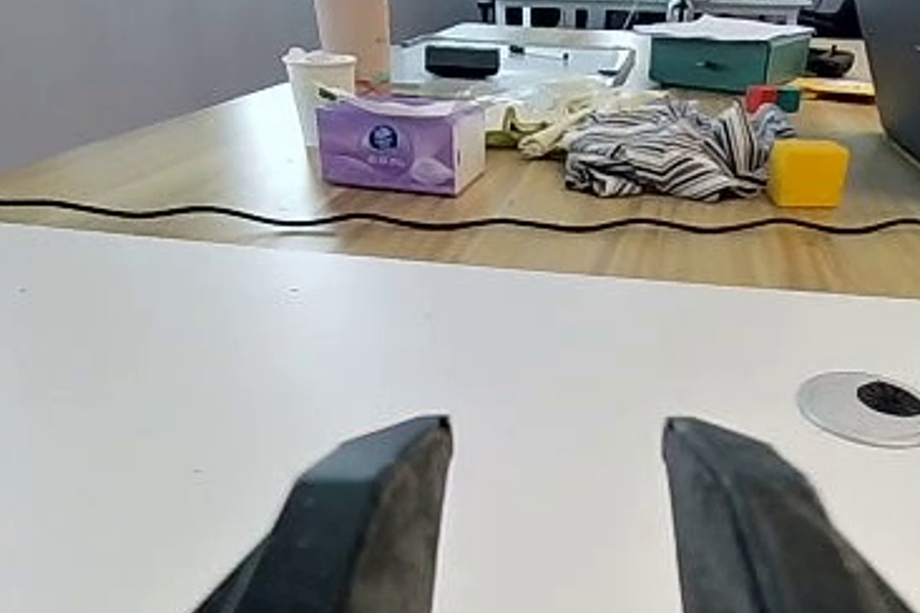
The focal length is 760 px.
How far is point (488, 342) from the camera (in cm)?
37.6
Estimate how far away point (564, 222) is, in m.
0.589
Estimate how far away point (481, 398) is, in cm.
33.3
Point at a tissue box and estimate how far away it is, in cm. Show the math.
Pixel: (378, 141)
Edge pixels: (398, 190), (402, 102)
Apparent span = √((402 − 398)² + (190 − 102)²) = 88 px
Real span ≈ 7.1 cm
Distance from the camera = focal length × real span / apparent span = 760 × 7.1 / 88 = 61.3 cm
